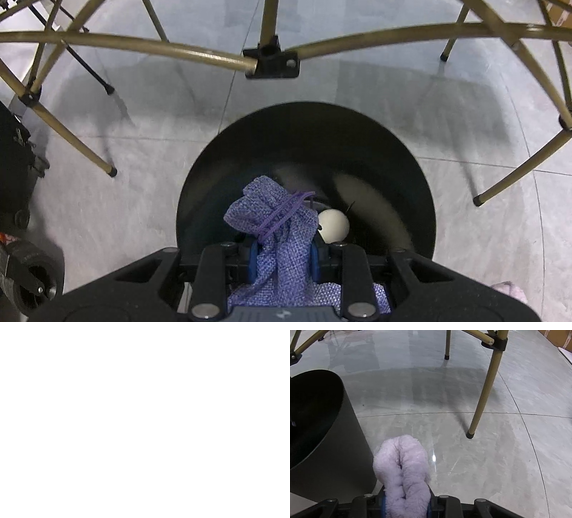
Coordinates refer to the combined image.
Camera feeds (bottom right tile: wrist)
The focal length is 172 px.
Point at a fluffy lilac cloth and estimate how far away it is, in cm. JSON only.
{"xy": [403, 477], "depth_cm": 12.0}
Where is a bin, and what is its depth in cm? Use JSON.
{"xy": [331, 443], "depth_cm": 20.5}
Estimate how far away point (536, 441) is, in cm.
47.7
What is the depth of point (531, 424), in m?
0.51
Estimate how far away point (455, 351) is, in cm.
73.6
